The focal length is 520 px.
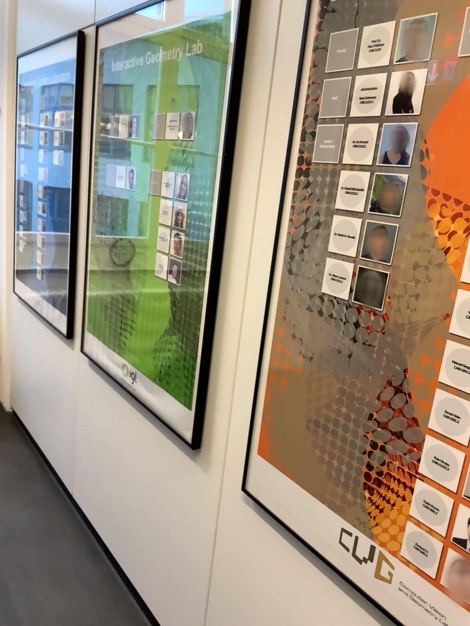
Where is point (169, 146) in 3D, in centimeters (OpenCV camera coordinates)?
(-20, -49, 160)

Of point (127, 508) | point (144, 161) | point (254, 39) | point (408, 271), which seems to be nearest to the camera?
point (408, 271)

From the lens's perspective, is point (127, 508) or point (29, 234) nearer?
point (127, 508)

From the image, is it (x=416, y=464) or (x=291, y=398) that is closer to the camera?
(x=416, y=464)

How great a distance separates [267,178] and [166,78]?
1.86 ft

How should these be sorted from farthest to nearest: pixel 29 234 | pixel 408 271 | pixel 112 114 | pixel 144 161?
pixel 29 234
pixel 112 114
pixel 144 161
pixel 408 271

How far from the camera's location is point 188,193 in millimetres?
1523

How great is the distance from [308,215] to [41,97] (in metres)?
1.93

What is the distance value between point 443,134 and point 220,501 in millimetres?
1125

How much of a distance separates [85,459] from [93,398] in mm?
336

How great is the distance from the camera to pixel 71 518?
244 centimetres

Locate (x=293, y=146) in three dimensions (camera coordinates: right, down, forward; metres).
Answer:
(0.13, -0.35, 1.16)

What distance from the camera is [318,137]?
3.61 feet

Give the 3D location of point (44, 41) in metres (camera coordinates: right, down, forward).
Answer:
(-0.91, -1.27, 2.50)

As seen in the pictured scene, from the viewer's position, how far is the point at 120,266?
75.3 inches

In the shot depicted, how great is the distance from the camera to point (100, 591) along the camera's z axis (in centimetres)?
205

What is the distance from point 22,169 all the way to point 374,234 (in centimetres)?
242

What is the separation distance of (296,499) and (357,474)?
0.21 meters

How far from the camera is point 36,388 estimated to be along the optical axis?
2.94m

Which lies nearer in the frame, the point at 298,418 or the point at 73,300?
the point at 298,418

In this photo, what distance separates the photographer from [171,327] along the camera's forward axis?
1.64 m

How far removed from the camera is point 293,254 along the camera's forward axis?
119cm

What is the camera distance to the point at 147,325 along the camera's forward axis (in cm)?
177
